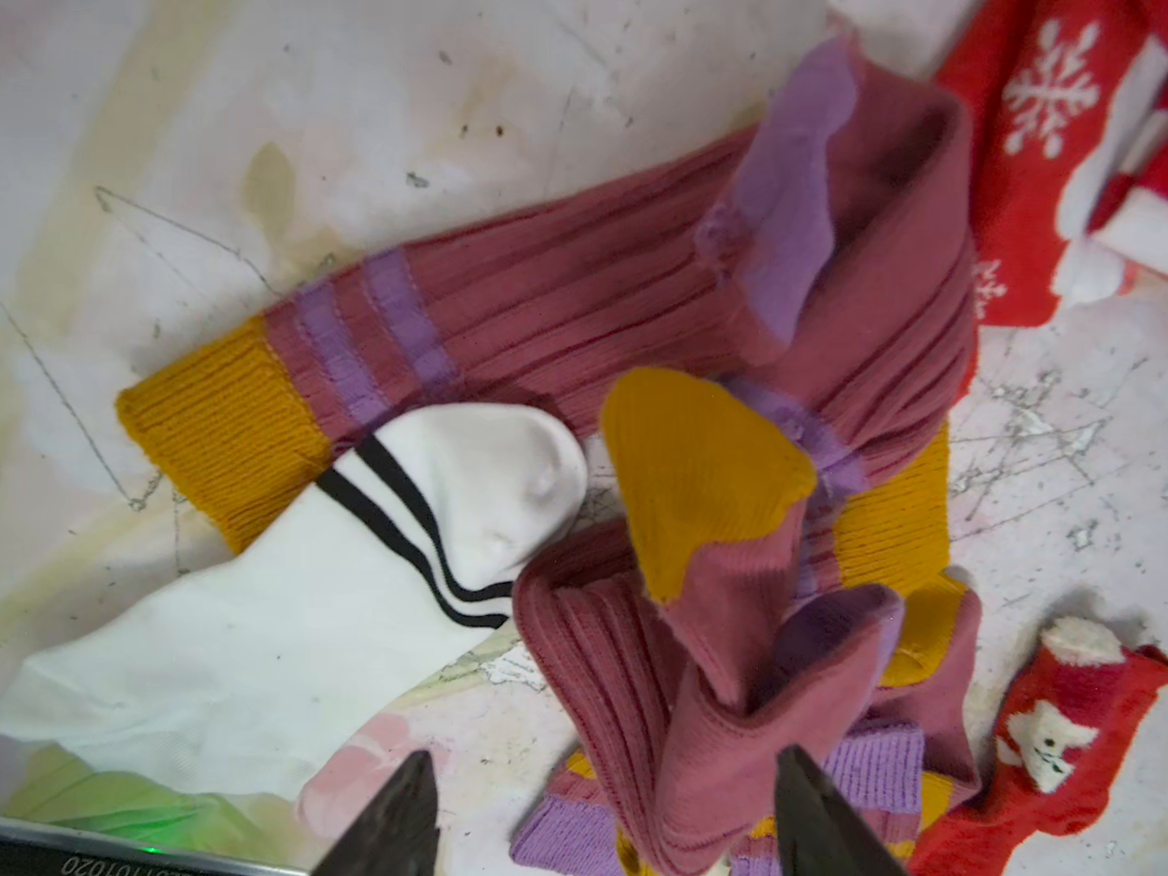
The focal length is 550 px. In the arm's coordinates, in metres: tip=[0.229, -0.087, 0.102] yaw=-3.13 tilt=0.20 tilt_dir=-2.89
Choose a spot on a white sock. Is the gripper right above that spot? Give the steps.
White sock: pixel (215, 693)
Going straight down, the gripper lands at: (555, 531)
Offset right in the picture ≈ -0.112 m
Offset up in the picture ≈ -0.048 m
Picture right, in the arm's axes = (cos(yaw), sin(yaw)) = (cos(-3.13), sin(-3.13)) = (-1.000, -0.012)
Picture up, in the arm's axes = (-sin(yaw), cos(yaw)) = (0.012, -1.000)
Move = offset right × picture right + offset up × picture up = -0.112 × (-1.000, -0.012) + (-0.048) × (0.012, -1.000) = (0.111, 0.049) m
Goal = tip + move = (0.229, -0.087) + (0.111, 0.049) = (0.340, -0.038) m
Length of the move = √(0.111² + 0.049²) = 0.121 m
Lined up (within 0.02 m)? 0.121 ≥ 0.02, so no
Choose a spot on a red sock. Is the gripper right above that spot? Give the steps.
Red sock: pixel (1084, 693)
Going straight down, the gripper lands at: (555, 531)
Offset right in the picture ≈ 0.213 m
Offset up in the picture ≈ -0.085 m
Picture right, in the arm's axes = (cos(yaw), sin(yaw)) = (cos(-3.13), sin(-3.13)) = (-1.000, -0.012)
Picture up, in the arm's axes = (-sin(yaw), cos(yaw)) = (0.012, -1.000)
Move = offset right × picture right + offset up × picture up = 0.213 × (-1.000, -0.012) + (-0.085) × (0.012, -1.000) = (-0.214, 0.082) m
Goal = tip + move = (0.229, -0.087) + (-0.214, 0.082) = (0.015, -0.005) m
Length of the move = √((-0.214)² + 0.082²) = 0.229 m
Lined up (within 0.02 m)? 0.229 ≥ 0.02, so no
